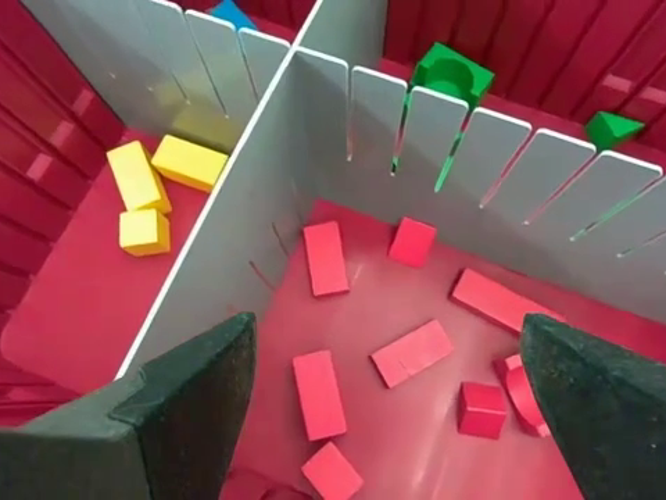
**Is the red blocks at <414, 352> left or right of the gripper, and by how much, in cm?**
4.0 cm to the right.

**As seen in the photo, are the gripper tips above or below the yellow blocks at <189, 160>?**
Below.

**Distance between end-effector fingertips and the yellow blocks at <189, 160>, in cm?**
33.1 cm.

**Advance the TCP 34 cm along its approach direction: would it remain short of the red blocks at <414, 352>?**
Nope.

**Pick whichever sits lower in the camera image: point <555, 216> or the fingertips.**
The fingertips.

